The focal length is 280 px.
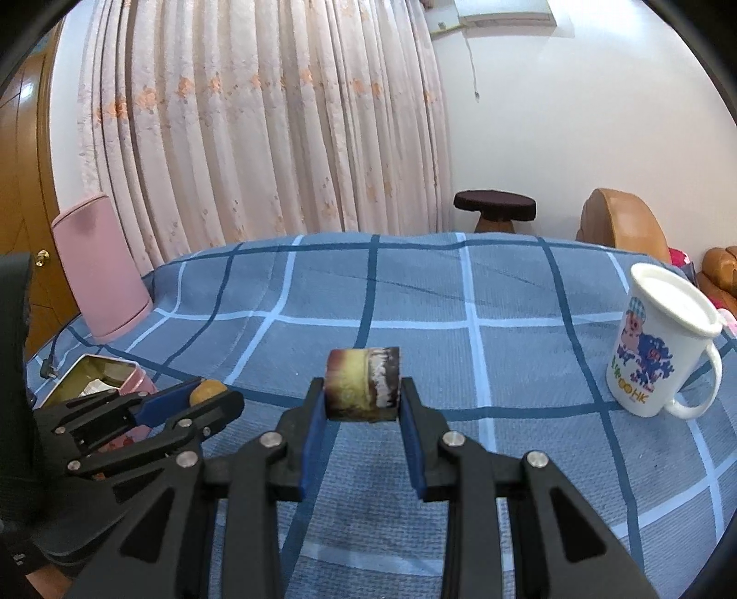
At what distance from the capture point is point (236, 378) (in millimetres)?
232

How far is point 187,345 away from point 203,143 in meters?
0.978

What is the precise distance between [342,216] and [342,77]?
2.713 ft

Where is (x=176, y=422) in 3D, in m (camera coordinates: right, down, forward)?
(-0.087, 0.050, 0.106)

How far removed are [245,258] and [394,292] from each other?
213 millimetres

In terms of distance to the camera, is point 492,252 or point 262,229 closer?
point 492,252

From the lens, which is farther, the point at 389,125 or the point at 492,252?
the point at 389,125

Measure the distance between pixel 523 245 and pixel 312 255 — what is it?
0.251 m

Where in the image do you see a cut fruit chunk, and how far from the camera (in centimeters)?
[363, 390], 10.5 centimeters

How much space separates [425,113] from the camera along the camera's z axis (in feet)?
5.561

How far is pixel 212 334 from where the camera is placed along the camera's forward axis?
30.0 cm

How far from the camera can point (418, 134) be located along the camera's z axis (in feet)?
5.679

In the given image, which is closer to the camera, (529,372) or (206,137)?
(529,372)

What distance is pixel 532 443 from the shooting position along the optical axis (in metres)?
0.142

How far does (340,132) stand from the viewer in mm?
1247

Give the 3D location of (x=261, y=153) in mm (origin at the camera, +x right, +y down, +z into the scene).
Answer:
(-427, -705, 1024)

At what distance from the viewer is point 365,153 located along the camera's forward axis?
57.71 inches

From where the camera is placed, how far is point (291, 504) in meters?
0.135
